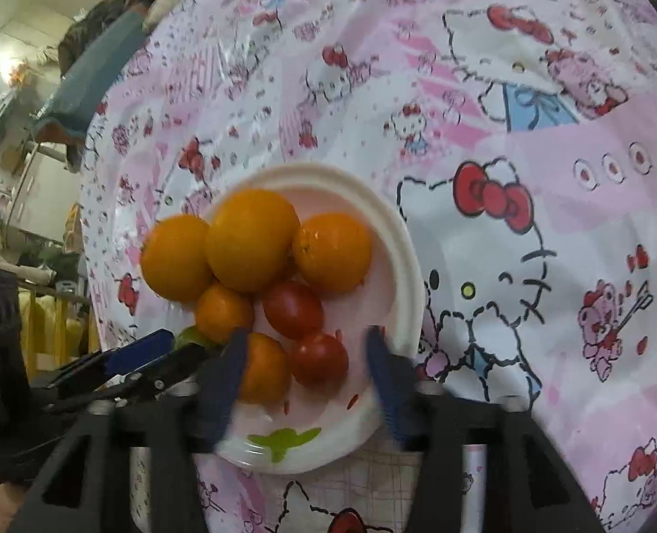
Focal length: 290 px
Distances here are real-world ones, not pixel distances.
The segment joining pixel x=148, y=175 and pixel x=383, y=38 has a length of 308 millimeters.
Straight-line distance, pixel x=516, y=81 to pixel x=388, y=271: 148 millimeters.
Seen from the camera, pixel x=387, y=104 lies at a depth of 169 millimeters.
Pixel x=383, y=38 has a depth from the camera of 185 millimeters.
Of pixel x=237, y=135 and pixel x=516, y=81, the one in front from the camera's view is pixel x=516, y=81.
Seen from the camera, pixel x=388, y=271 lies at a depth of 147 millimeters.
